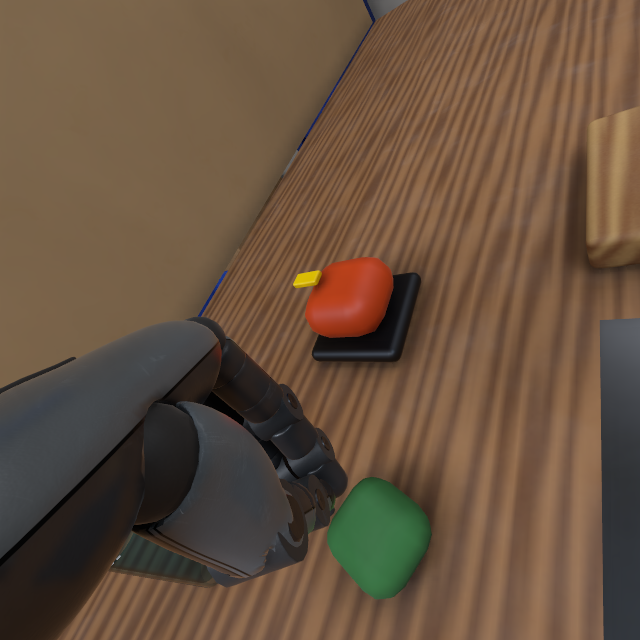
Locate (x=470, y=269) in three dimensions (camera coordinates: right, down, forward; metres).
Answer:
(0.128, -0.043, 0.333)

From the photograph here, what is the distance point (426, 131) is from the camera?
52.0 centimetres

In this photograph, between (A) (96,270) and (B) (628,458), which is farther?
(A) (96,270)

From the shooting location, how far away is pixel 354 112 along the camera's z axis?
71.4 centimetres

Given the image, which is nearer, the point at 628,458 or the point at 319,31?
the point at 628,458

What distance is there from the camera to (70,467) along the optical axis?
5.9 cm

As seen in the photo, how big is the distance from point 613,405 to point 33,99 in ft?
1.980

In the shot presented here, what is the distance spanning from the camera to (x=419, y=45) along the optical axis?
0.732 meters

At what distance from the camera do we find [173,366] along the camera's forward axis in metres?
0.096

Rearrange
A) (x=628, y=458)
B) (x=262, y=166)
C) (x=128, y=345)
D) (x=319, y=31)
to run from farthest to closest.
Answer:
1. (x=319, y=31)
2. (x=262, y=166)
3. (x=628, y=458)
4. (x=128, y=345)

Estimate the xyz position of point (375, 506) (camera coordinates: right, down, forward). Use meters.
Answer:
(0.032, 0.107, 0.223)

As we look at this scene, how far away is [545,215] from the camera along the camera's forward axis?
32.2cm

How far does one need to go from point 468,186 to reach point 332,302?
0.207m

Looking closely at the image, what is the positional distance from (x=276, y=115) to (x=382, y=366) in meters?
0.603

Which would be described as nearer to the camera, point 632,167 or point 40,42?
point 632,167

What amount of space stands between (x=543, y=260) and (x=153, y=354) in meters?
0.297

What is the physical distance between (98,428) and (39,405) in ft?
0.033

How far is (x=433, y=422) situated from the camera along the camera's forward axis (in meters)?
0.269

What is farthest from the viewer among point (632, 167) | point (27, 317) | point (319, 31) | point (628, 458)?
point (319, 31)

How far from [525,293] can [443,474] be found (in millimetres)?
145

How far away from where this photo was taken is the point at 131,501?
67 mm

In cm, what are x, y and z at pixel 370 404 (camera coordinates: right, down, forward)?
(4.0, 6.7, 30.8)

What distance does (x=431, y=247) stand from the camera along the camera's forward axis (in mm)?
378
